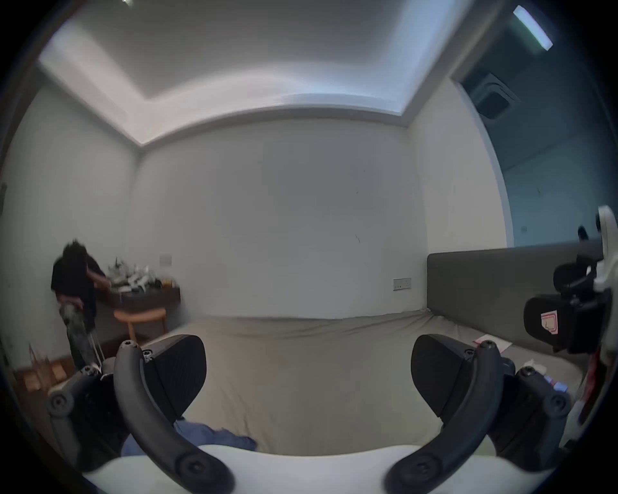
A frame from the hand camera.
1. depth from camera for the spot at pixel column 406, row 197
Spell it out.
one hundred forty-nine centimetres
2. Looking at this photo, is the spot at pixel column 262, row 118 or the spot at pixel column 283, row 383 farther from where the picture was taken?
the spot at pixel column 262, row 118
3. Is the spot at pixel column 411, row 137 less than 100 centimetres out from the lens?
no
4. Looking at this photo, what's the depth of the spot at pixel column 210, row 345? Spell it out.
ninety centimetres
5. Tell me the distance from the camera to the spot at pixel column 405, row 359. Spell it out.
sixty-nine centimetres
